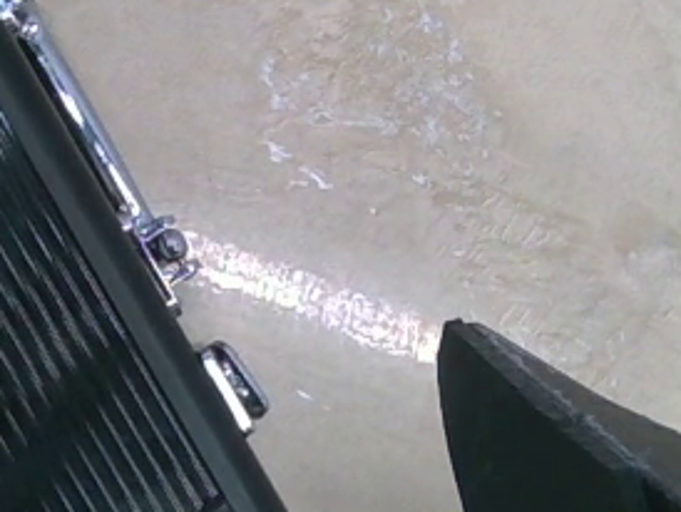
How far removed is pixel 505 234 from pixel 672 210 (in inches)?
2.81

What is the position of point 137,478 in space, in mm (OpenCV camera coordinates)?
(-54, 59, 258)

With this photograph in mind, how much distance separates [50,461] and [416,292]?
0.496 ft

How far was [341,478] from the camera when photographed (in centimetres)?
34.2

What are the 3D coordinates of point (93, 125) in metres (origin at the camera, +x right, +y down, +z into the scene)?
(-0.081, -0.043, 0.308)

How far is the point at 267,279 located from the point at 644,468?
9.76 inches

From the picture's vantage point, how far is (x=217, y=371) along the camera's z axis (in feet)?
0.890

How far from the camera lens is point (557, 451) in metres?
0.107

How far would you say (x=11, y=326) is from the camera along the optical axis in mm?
248

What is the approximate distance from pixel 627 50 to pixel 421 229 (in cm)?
11.3

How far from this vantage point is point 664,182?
0.391 meters

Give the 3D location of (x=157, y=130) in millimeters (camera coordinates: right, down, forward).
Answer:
(-63, -43, 326)

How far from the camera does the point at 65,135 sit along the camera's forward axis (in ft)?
0.853

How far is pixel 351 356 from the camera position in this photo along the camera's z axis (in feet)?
1.132

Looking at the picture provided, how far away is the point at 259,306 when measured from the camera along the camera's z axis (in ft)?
1.098

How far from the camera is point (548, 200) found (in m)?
0.374

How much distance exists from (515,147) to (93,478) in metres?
0.200

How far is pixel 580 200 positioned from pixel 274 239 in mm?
120
